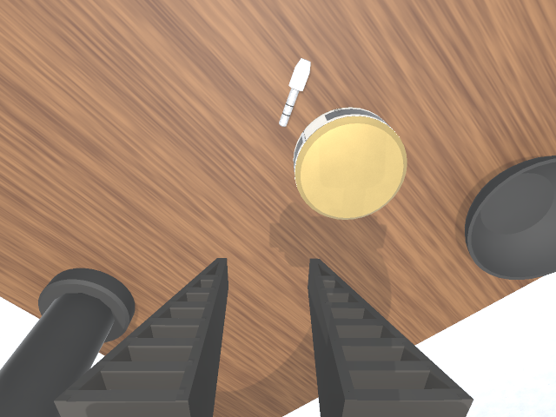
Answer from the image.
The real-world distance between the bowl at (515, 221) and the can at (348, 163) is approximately 18.2 centimeters.
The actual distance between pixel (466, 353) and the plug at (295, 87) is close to 158.0 centimeters.
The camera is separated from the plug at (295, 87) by 25.3 centimeters.
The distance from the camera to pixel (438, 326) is 39.0 centimeters.
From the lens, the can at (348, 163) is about 25.7 centimeters away.
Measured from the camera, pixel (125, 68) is 25.7 centimeters away.
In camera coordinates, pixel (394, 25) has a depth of 24.4 centimeters.
